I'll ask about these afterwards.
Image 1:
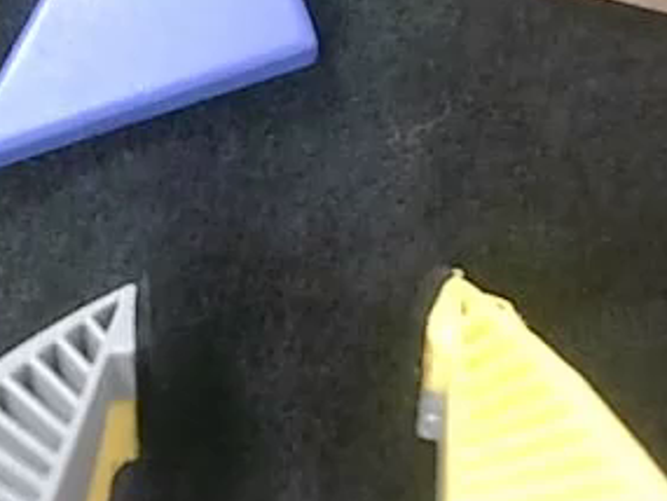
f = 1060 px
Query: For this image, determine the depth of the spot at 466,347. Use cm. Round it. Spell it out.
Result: twelve centimetres
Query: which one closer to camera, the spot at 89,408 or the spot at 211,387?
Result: the spot at 89,408
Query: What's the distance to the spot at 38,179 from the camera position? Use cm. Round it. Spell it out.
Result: fourteen centimetres
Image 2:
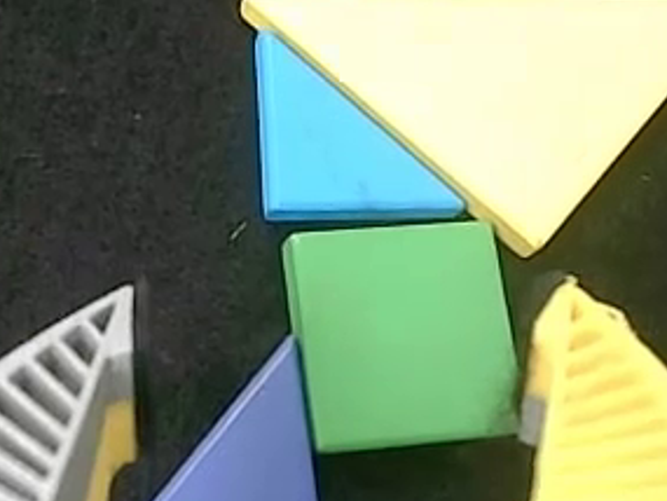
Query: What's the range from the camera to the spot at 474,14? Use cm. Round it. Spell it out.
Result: twenty centimetres
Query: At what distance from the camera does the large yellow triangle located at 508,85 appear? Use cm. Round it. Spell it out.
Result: twenty centimetres
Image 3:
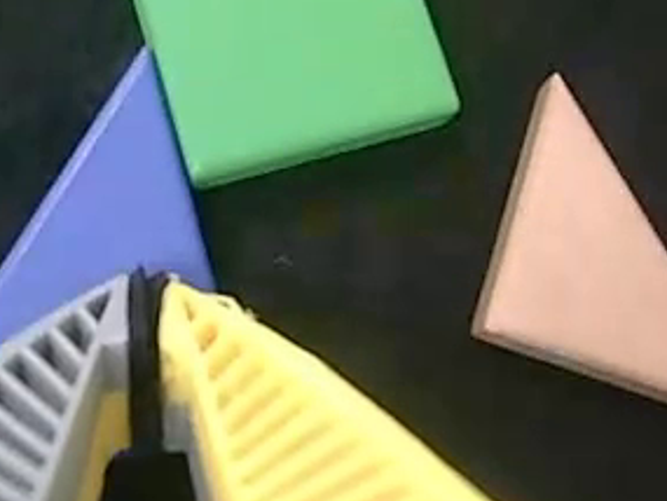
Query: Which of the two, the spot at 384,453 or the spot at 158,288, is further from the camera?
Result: the spot at 158,288
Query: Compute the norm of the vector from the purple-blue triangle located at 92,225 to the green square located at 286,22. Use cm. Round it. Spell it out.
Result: four centimetres
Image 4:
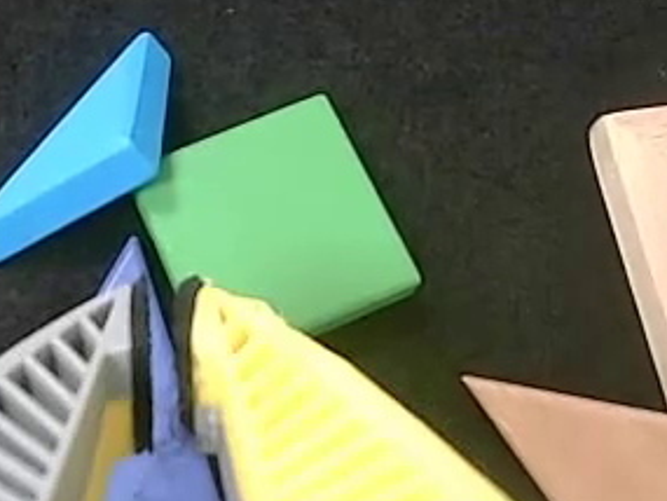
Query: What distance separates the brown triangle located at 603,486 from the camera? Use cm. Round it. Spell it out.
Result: seventeen centimetres
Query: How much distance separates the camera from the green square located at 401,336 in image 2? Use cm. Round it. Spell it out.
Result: eighteen centimetres
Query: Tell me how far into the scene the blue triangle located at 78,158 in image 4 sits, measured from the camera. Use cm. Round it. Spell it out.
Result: sixteen centimetres
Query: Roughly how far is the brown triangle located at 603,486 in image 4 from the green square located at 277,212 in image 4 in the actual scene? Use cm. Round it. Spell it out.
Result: six centimetres
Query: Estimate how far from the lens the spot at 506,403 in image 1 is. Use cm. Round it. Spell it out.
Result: eleven centimetres
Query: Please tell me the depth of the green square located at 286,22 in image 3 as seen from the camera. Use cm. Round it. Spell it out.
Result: thirteen centimetres
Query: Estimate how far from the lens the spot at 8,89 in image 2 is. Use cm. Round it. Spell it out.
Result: eighteen centimetres
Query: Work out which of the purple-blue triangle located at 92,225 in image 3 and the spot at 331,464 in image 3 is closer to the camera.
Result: the spot at 331,464 in image 3
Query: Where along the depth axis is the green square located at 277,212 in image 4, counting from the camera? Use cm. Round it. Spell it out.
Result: seventeen centimetres
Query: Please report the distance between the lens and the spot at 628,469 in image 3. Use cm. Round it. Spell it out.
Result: fourteen centimetres
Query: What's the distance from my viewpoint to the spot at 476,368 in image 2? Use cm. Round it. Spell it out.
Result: eighteen centimetres
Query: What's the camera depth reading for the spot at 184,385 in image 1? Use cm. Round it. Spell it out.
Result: fourteen centimetres
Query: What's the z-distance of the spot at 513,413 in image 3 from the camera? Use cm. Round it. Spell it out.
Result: fourteen centimetres
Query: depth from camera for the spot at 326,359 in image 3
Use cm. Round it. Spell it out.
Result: thirteen centimetres
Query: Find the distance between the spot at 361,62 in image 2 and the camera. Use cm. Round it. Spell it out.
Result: nineteen centimetres
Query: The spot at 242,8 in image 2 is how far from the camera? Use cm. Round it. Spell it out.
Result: nineteen centimetres
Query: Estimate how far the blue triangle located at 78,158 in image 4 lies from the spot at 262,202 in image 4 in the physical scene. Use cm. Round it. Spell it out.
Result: three centimetres
